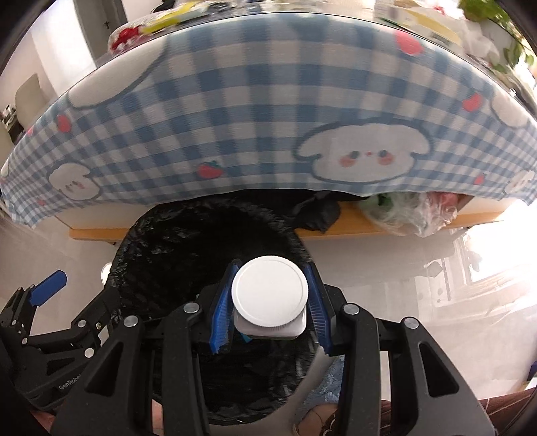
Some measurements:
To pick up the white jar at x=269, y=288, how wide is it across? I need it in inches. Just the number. 1.4
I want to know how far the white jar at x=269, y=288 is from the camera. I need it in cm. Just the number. 9.4
